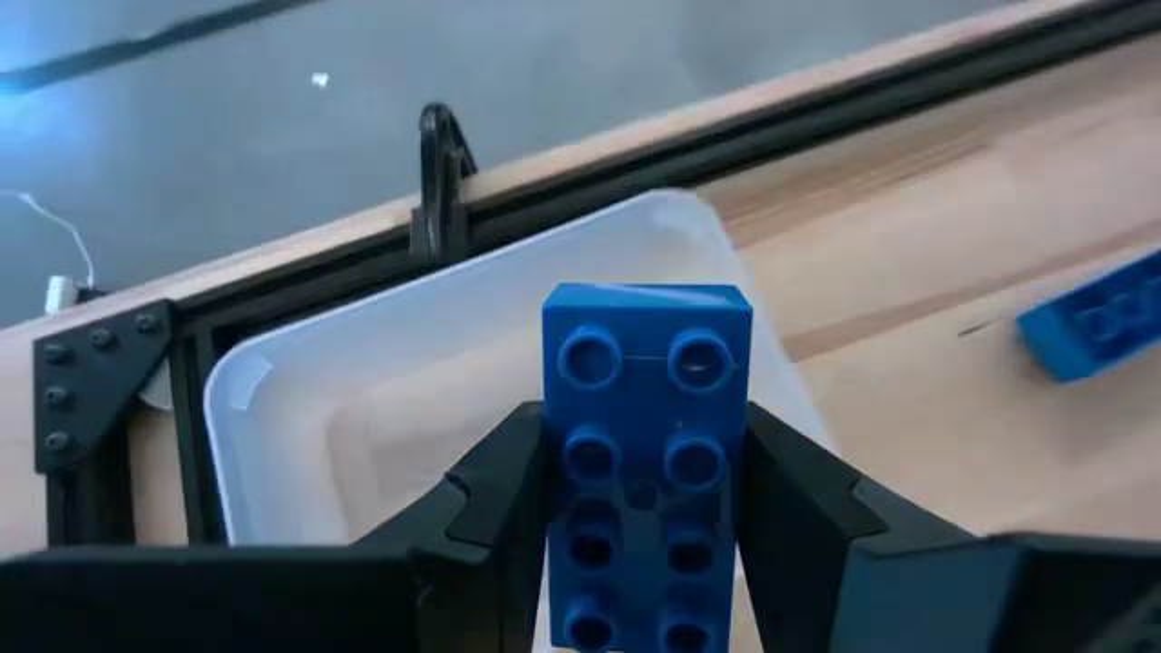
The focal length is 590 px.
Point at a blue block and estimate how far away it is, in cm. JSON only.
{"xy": [646, 392], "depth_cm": 8.8}
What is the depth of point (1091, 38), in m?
0.290
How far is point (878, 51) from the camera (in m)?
0.293
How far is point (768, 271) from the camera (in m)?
0.269
